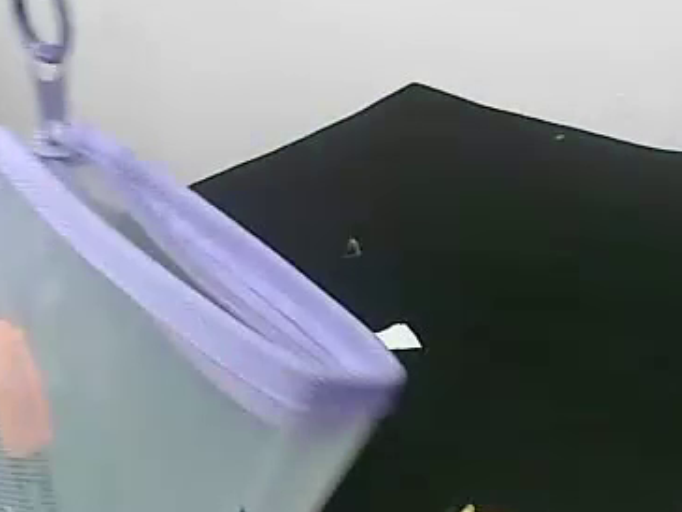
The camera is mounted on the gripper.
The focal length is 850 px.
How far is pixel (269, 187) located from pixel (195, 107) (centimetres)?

Roughly 57.8 centimetres.

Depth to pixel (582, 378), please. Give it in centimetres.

Roughly 47.2 centimetres.

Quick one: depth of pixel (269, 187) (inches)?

Roughly 25.7 inches.

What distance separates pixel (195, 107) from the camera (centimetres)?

Roughly 118.8 centimetres.

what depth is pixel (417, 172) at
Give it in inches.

Roughly 26.5 inches.

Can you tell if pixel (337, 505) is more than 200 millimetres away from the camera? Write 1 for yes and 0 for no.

1

